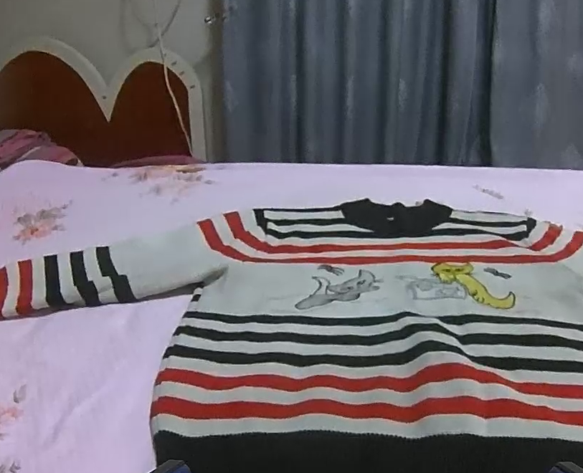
- Depth estimate for the point at <566, 33>, please.
- 1.68m.
- Depth estimate for the point at <338, 61>, please.
- 1.87m.
- Depth estimate for the point at <125, 204>, please.
- 0.82m.
- Depth estimate for the point at <300, 105>, please.
- 1.91m.
- Depth estimate for the point at <442, 334>, please.
- 0.45m.
- Depth estimate for the point at <69, 134>, please.
- 2.00m.
- Along the viewing direction, how far away is the point at <348, 204>?
- 0.76m.
- Could you work out the distance between the point at <348, 204> and the point at <338, 61>?
- 1.26m.
